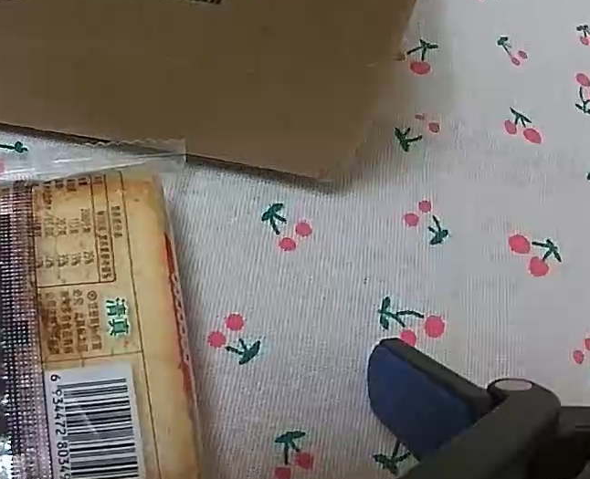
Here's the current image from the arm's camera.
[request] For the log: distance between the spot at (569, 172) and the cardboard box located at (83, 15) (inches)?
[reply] My estimate is 6.0 inches.
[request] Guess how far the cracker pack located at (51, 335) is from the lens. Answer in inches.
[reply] 5.1 inches or so.
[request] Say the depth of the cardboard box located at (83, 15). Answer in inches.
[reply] 4.9 inches from the camera.
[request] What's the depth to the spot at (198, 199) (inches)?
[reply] Close to 6.8 inches.
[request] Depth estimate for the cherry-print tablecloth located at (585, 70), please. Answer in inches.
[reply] 9.0 inches, roughly.
